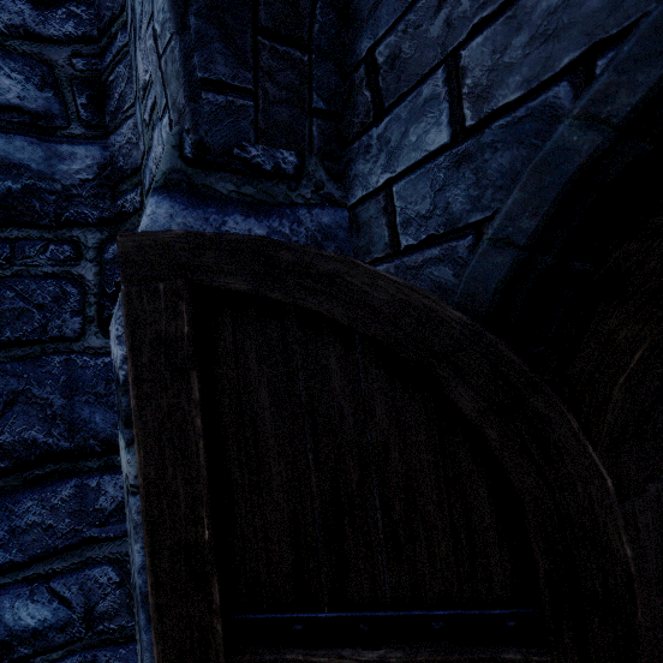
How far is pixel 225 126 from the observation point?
986mm

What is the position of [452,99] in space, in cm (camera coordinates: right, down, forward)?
(26, -51, 84)

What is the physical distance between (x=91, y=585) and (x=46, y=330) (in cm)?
139

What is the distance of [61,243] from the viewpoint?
211 cm

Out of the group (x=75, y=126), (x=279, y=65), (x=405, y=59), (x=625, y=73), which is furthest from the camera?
(x=75, y=126)

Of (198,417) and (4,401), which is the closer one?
(198,417)

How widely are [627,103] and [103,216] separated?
2388mm

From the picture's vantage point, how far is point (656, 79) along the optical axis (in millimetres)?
457

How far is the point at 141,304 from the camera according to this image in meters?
0.70

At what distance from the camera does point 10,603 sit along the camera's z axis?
1857mm

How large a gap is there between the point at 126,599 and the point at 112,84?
2.85m

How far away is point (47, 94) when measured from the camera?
214 cm

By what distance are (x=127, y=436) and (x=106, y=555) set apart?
1.68 meters

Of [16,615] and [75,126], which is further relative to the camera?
[75,126]

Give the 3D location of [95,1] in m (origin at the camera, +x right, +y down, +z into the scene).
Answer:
(-1.38, -1.93, 2.21)

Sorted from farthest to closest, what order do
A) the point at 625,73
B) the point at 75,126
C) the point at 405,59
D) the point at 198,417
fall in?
the point at 75,126 → the point at 405,59 → the point at 198,417 → the point at 625,73

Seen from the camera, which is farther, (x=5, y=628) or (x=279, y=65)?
(x=5, y=628)

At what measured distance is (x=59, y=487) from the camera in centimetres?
201

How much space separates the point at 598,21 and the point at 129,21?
2.28 m

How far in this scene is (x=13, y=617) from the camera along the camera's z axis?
1860 millimetres

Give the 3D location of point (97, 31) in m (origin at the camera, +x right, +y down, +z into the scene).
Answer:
(-1.37, -1.75, 2.21)

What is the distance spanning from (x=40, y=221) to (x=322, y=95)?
72.2 inches

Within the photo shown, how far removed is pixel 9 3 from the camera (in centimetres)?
209
